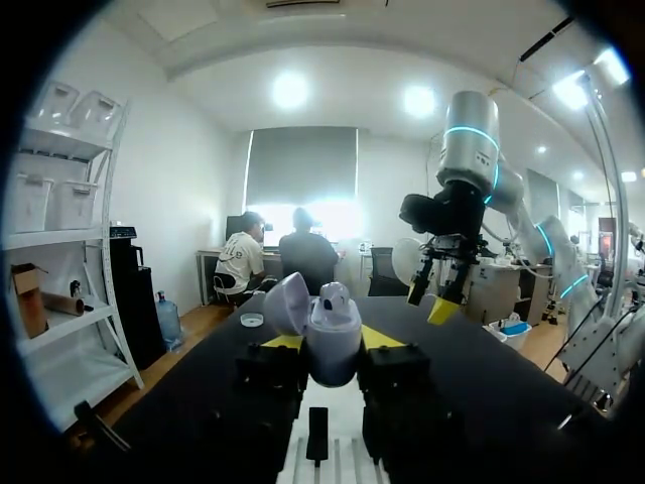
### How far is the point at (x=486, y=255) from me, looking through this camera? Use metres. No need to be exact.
~1.8 meters

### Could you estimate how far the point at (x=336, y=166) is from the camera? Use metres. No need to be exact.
~2.8 meters

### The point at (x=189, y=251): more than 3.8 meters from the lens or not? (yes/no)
No

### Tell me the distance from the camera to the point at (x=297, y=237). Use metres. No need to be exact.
~1.7 meters

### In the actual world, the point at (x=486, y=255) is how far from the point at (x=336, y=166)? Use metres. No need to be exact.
~2.2 meters

